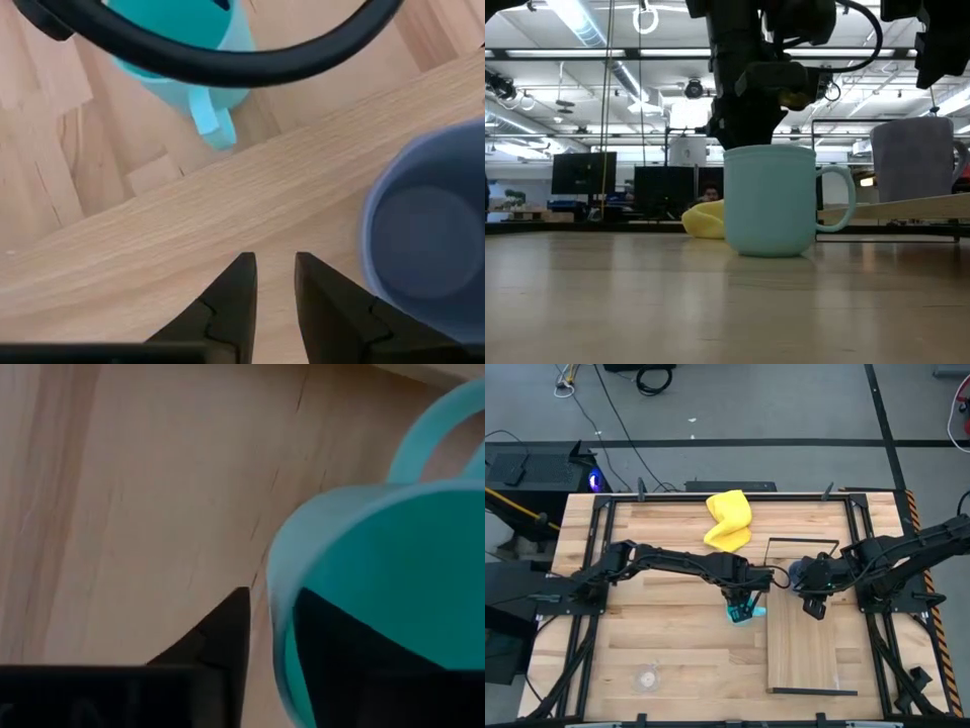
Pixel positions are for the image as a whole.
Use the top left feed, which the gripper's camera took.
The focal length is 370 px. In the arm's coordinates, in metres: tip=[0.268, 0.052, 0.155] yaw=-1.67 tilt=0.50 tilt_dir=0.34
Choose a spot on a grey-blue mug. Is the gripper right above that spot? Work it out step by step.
Grey-blue mug: at (456, 234)
Going straight down, the gripper lands at: (314, 249)
Offset right in the image ≈ 0.082 m
Offset up in the image ≈ 0.010 m
Image right, in the arm's axes = (cos(yaw), sin(yaw)) = (cos(-1.67), sin(-1.67)) = (-0.099, -0.995)
Image up, in the arm's axes = (-sin(yaw), cos(yaw)) = (0.995, -0.099)
Move = offset right × image right + offset up × image up = 0.082 × (-0.099, -0.995) + 0.010 × (0.995, -0.099) = (0.002, -0.083) m
Target = tip + move = (0.268, 0.052) + (0.002, -0.083) = (0.270, -0.031) m
Distance to move = √(0.002² + (-0.083)²) = 0.083 m
Lined up (within 0.02 m)? 0.083 ≥ 0.02, so no
